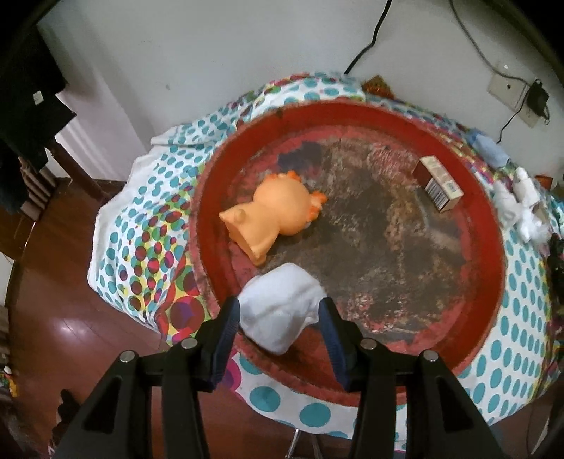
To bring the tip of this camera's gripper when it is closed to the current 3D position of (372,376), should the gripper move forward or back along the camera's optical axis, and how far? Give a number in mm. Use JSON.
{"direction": "back", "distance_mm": 74}

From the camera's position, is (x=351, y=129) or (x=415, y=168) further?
(x=351, y=129)

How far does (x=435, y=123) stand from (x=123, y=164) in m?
1.179

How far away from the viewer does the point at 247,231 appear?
5.94 inches

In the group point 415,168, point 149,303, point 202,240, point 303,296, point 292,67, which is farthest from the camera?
point 292,67

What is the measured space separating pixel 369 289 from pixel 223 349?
0.135 m

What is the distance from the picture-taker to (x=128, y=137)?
0.622 metres

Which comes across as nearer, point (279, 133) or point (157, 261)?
point (279, 133)

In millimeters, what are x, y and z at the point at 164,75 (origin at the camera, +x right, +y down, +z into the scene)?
(-293, -434, 372)

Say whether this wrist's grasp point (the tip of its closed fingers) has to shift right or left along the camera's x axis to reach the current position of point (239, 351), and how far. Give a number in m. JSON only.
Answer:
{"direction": "left", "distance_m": 0.024}

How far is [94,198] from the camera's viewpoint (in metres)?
0.675

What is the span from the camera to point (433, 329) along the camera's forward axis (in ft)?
0.487

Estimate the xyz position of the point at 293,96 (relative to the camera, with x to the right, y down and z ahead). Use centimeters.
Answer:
(2.2, -21.9, 26.9)

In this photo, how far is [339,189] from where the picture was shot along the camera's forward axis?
21.5cm

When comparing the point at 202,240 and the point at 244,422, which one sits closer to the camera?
the point at 202,240

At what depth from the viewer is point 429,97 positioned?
27.6 cm

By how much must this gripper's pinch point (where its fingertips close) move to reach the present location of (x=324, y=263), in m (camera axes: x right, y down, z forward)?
(0.040, -0.018, 0.052)

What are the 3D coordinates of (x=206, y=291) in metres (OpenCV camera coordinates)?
(-0.049, 0.032, 0.140)

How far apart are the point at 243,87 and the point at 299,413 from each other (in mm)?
562

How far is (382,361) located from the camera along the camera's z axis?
0.063 meters

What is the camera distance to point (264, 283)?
13.3cm

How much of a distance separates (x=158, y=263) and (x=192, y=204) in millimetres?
197

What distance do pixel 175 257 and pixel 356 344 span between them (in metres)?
0.291

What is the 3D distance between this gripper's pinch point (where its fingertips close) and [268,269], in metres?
0.055

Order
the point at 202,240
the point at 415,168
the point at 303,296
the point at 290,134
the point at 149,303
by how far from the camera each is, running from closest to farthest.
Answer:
the point at 303,296
the point at 202,240
the point at 415,168
the point at 290,134
the point at 149,303

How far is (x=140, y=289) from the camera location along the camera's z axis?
0.310 m

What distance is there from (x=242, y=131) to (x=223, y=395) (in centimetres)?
87.2
